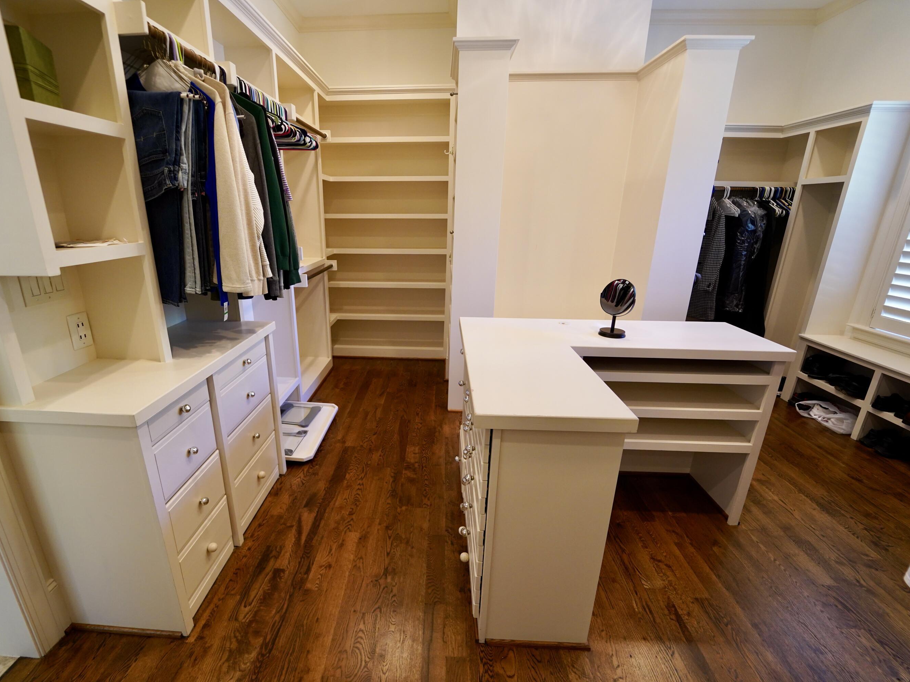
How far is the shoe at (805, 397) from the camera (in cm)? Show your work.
Edge pixels: (787, 403), (826, 398)
Physical size across the view ~ 30.7 cm
Apparent size = sqrt((826 - 787)**2 + (403 - 398)**2) = 39 px
Focal length ~ 400 px
Depth = focal length * physical size / apparent size = 400 * 30.7 / 39 = 314.9 cm
